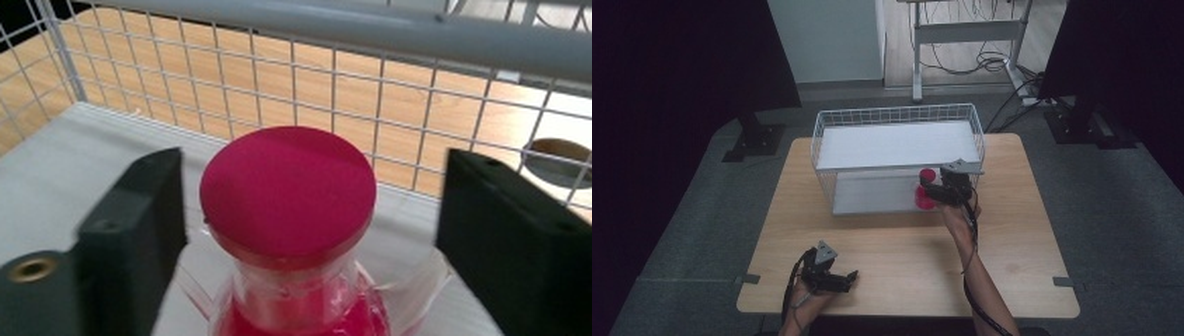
- For the red hourglass at (291,258) and the spot at pixel (175,95), whose distance to the camera is larger?
a: the red hourglass at (291,258)
b: the spot at pixel (175,95)
- b
- Along the viewing direction, how far away is the spot at pixel (147,198)?
a: 77 mm
b: 18 mm
c: 37 mm
d: 159 mm
- a
- Does the spot at pixel (88,188) sit beyond the 590 mm mark from the camera?
a: No
b: Yes
- a
